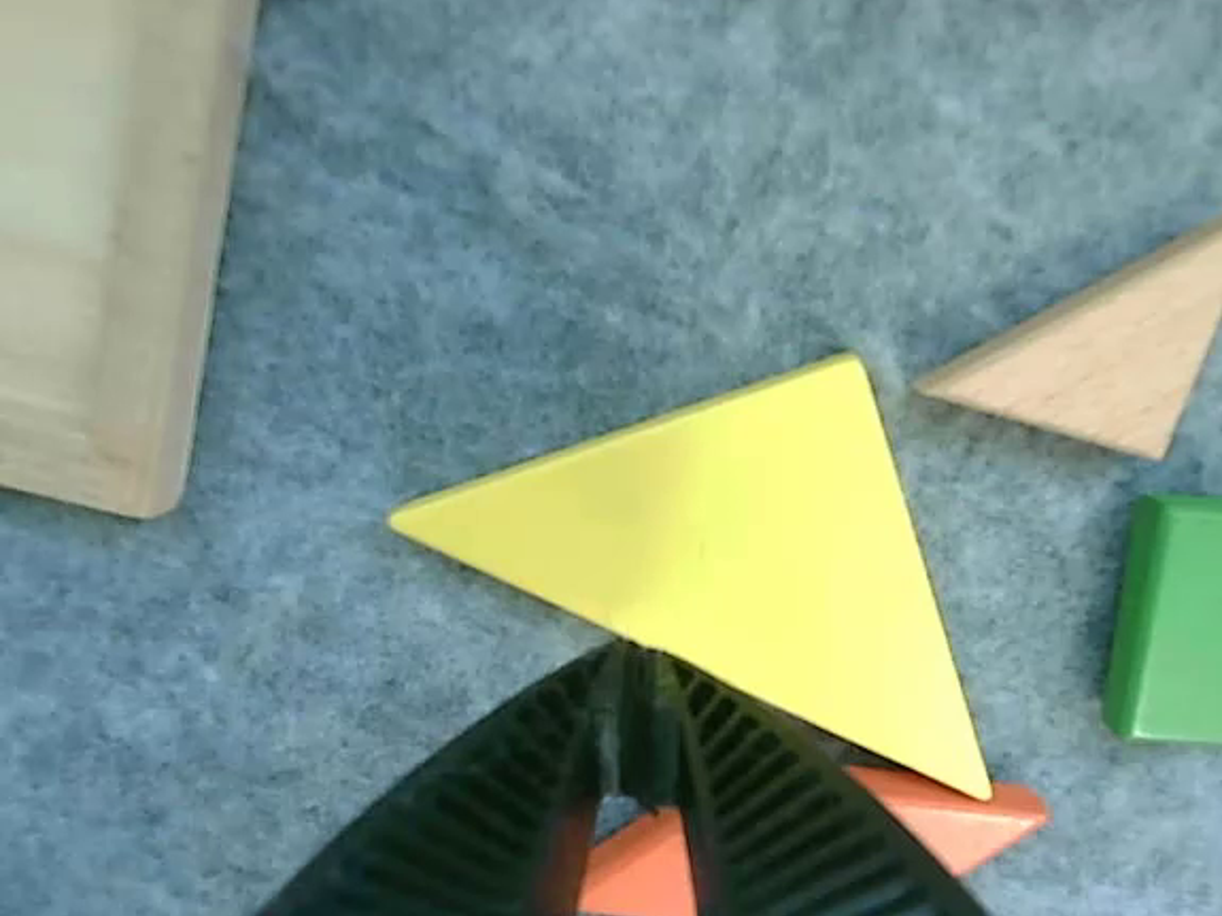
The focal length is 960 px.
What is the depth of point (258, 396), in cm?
13.6
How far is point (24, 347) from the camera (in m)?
0.132
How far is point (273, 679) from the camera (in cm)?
14.6
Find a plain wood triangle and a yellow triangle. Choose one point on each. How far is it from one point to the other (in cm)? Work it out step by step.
Plain wood triangle: at (1106, 353), depth: about 12.5 cm
Yellow triangle: at (723, 534), depth: about 13.1 cm
Difference in the image plane: about 5.5 cm
Depth difference = 13.1 - 12.5 = 0.6 cm
Distance = sqrt(difference in the image plane^2 + depth difference^2) = sqrt(5.5^2 + 0.6^2) = 5.5 cm
